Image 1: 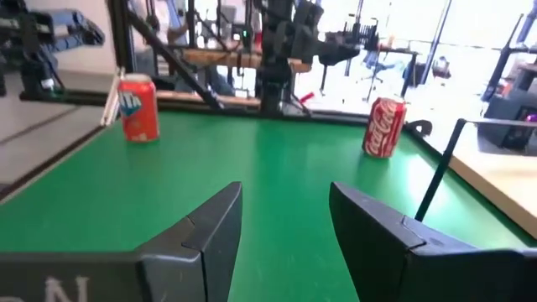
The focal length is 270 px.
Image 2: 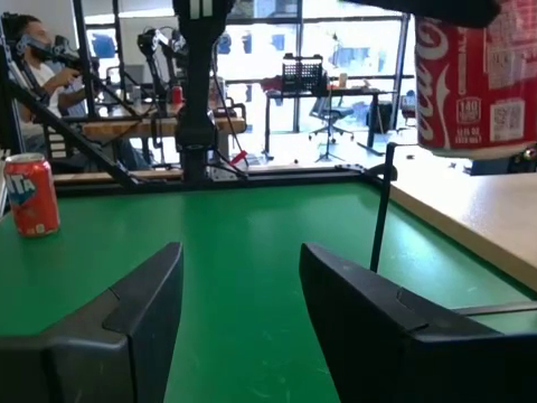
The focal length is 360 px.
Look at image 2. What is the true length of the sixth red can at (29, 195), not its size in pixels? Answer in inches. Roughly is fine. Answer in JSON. {"estimate_in": 5}
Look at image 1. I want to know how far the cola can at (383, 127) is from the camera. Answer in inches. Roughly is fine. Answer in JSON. {"estimate_in": 21}
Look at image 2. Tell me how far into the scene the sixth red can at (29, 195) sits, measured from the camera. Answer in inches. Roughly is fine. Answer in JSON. {"estimate_in": 22}
